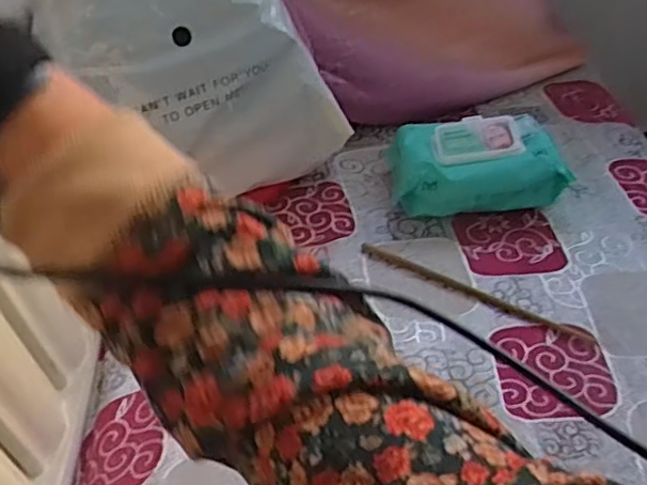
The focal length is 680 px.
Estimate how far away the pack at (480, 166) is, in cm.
75.2
